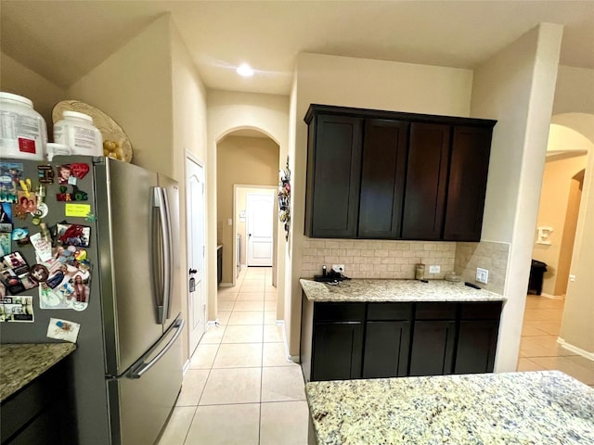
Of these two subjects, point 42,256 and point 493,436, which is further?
point 42,256

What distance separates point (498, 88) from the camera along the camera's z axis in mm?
2242

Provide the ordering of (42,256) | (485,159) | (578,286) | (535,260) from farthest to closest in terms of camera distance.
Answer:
1. (535,260)
2. (578,286)
3. (485,159)
4. (42,256)

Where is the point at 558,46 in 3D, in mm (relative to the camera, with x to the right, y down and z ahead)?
(2116, -1424, 1920)

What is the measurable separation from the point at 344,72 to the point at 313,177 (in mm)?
1204

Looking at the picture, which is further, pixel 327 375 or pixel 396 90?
pixel 396 90

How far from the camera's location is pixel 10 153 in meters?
1.16

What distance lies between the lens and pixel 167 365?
177 centimetres

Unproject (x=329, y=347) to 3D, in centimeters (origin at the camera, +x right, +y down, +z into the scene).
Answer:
(27, 107, 203)

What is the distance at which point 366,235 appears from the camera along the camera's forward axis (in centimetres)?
226

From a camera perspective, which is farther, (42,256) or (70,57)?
(70,57)

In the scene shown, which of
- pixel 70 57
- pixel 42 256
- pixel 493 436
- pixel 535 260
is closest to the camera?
pixel 493 436

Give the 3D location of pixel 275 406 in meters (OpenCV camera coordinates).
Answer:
(-0.19, 1.58, 2.03)

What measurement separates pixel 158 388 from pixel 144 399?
169 millimetres

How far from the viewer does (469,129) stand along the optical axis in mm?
2262

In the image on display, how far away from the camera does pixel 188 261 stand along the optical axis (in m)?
2.47

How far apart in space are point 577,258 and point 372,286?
9.49 ft

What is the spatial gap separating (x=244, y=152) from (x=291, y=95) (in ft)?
7.16

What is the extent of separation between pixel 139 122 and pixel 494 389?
2.75 m

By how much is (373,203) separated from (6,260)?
2.43 meters

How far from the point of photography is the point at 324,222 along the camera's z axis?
2.20 meters

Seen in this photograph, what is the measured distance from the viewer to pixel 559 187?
17.0 feet

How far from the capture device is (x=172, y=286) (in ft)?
5.54
